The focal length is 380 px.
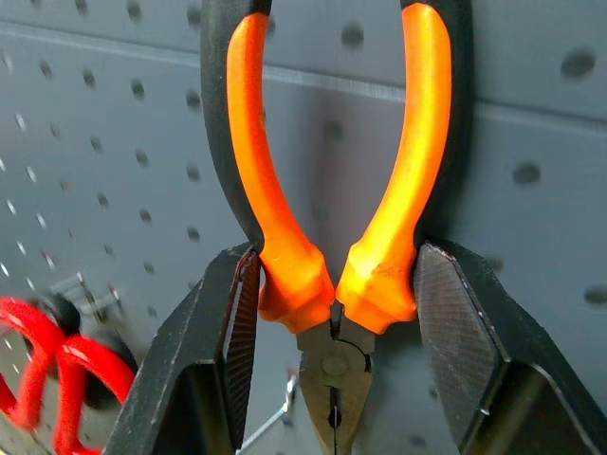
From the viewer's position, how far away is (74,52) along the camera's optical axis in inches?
4.93

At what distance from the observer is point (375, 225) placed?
88 millimetres

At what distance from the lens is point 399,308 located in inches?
3.61

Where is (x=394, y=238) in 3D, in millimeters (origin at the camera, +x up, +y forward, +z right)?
(-3, 84, 22)

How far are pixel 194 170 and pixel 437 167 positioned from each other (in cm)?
7.7

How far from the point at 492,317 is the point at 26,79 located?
17.1 cm

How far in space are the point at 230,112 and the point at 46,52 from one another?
0.100 meters

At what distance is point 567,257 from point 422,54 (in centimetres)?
6.2

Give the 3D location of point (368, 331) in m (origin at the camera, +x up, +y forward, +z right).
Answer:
(-0.029, 0.101, 0.019)

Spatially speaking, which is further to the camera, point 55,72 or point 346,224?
point 55,72

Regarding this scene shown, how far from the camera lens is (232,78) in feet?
0.238

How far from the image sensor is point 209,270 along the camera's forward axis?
0.078 metres

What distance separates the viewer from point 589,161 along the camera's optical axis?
0.266 feet

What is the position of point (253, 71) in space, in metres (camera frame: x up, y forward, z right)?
(0.030, 0.073, -0.009)

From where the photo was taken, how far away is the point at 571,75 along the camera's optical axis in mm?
76

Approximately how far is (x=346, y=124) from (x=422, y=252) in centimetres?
3.8

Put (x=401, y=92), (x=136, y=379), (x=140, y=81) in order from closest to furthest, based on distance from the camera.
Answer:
1. (x=136, y=379)
2. (x=401, y=92)
3. (x=140, y=81)

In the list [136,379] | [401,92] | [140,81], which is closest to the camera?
[136,379]

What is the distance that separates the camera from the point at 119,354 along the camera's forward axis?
17.8 centimetres

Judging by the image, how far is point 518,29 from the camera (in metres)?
0.075

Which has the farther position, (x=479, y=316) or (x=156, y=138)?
(x=156, y=138)

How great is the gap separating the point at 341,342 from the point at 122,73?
108mm

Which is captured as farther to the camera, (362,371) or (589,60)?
(362,371)
